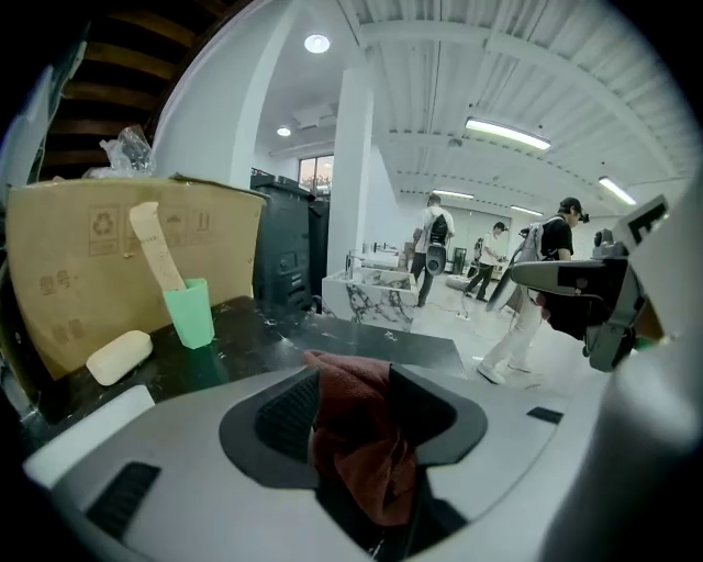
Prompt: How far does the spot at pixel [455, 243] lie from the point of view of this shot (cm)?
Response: 512.3 cm.

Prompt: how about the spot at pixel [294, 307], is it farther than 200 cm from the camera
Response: No.

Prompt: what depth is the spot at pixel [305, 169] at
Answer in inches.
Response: 228.6 in.

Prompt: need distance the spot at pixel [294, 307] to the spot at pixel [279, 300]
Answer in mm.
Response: 160 mm.

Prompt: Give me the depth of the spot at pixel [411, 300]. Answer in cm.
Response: 69.4 cm.

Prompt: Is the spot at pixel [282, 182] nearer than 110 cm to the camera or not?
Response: Yes.

